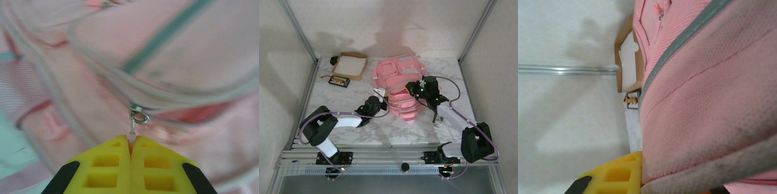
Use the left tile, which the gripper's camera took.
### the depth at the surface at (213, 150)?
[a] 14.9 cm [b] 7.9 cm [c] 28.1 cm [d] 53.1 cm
a

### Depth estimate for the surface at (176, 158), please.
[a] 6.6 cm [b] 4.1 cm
a

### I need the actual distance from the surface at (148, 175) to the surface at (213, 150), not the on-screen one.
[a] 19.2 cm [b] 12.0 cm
b

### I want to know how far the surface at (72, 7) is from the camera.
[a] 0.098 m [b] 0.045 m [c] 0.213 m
c

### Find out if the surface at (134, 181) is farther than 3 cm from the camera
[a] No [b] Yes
b

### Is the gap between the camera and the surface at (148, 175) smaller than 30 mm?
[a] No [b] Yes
a

